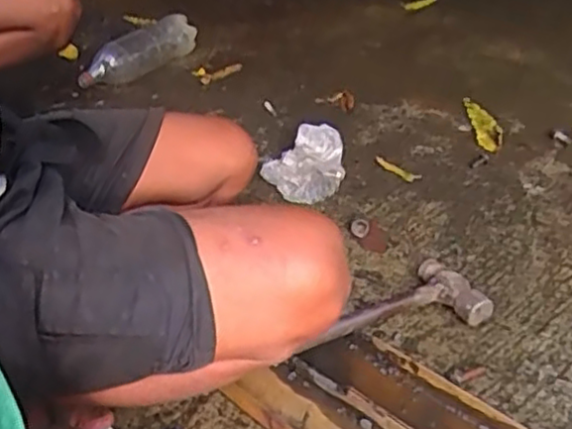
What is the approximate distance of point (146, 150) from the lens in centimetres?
82.5

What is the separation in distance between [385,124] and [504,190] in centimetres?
29.1

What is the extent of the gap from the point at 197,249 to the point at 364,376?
1.166 feet

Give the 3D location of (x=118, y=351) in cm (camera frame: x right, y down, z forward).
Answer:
(-12.7, 10.3, 51.5)

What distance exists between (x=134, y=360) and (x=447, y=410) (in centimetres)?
37.7

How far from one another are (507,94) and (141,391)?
1167 millimetres

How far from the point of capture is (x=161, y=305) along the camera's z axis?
513mm

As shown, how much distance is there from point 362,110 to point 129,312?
92.7 centimetres

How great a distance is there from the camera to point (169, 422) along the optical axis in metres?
0.766

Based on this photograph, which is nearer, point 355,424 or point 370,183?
point 355,424

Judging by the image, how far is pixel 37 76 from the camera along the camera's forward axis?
1550 millimetres

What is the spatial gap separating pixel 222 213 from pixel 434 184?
655 mm

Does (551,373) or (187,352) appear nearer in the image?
(187,352)

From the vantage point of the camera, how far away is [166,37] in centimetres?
165.0

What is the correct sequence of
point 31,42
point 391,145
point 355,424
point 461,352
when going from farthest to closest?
point 391,145 → point 31,42 → point 461,352 → point 355,424

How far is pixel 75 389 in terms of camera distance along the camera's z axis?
52.9 centimetres

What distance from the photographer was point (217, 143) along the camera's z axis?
870 mm

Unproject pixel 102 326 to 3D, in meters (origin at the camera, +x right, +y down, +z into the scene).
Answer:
(-0.137, 0.084, 0.509)

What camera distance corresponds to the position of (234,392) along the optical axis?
0.772 metres

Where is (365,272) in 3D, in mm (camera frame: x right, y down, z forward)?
(109, 80, 943)

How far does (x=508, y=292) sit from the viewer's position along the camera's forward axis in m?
0.900

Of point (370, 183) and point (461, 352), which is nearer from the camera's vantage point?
point (461, 352)

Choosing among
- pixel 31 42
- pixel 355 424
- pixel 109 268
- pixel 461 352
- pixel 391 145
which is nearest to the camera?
pixel 109 268
